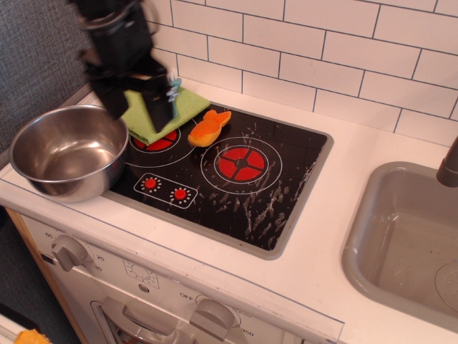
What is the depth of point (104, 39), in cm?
35.5
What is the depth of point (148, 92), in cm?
37.4
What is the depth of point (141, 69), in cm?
37.1
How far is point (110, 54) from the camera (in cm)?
36.6
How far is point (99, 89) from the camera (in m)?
0.411
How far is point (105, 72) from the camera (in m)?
0.411
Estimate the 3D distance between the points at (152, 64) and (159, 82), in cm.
1.6
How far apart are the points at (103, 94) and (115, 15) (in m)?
0.091
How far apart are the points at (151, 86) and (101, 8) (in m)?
0.073
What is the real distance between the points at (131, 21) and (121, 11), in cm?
1.6
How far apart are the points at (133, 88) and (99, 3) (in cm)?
8.3
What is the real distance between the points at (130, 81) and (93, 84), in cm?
4.1
